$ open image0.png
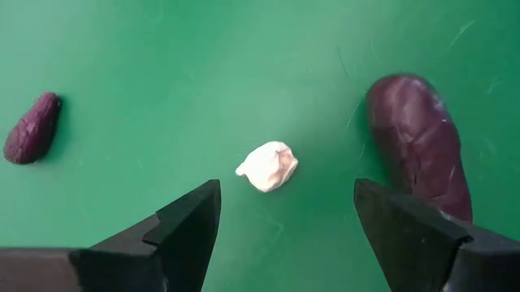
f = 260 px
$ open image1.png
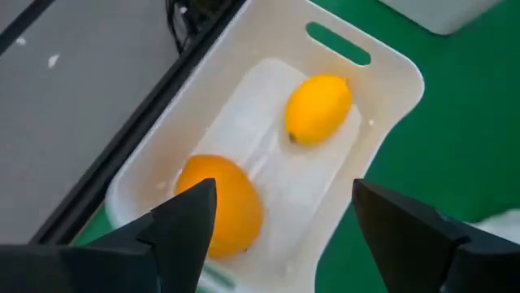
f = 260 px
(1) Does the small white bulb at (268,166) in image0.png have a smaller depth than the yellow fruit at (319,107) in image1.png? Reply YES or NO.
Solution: YES.
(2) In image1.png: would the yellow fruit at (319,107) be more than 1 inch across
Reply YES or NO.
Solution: YES.
